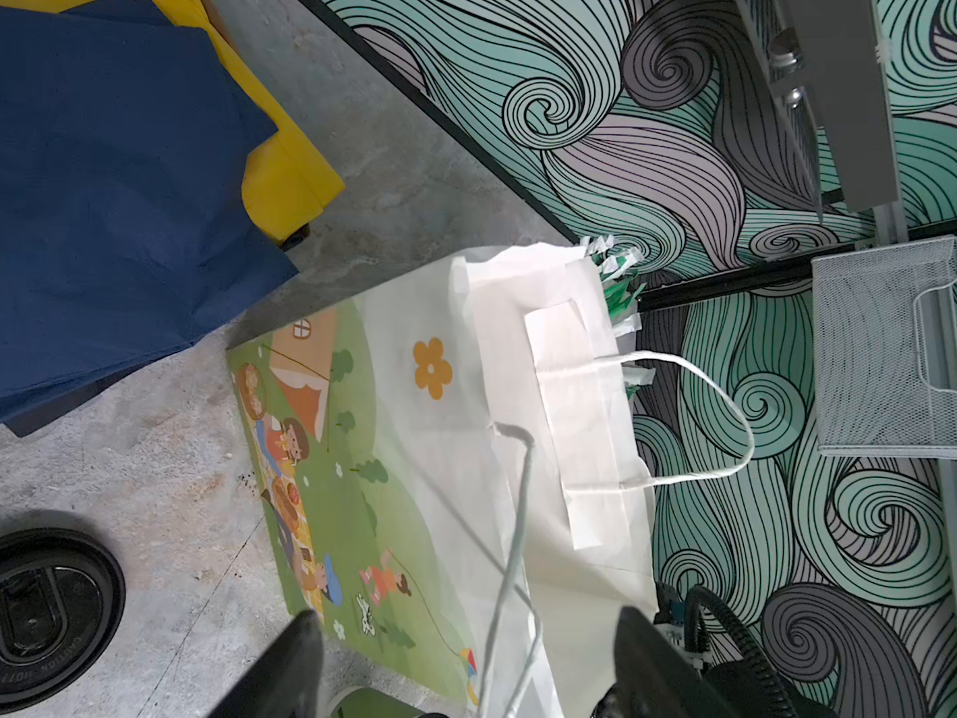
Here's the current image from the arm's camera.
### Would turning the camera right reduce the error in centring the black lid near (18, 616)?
no

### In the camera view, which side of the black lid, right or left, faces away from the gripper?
left

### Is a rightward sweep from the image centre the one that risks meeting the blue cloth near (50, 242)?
no

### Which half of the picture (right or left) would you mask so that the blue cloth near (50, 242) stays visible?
right

